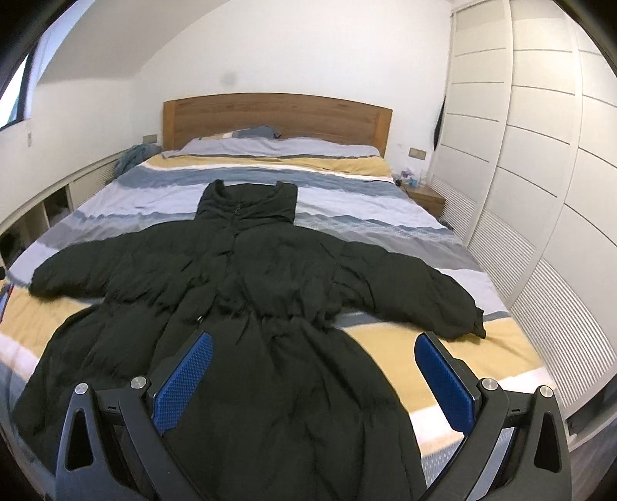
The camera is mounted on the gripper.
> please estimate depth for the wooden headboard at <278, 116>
1.487 metres
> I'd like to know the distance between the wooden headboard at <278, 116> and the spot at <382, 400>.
1.790 metres
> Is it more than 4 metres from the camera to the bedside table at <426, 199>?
no
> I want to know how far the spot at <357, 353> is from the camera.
0.292 metres
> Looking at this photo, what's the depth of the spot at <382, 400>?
0.240 metres
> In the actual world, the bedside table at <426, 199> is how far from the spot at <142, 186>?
1.788 metres
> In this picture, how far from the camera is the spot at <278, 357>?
0.276 metres
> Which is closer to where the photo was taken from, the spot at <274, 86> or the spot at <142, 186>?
the spot at <142, 186>
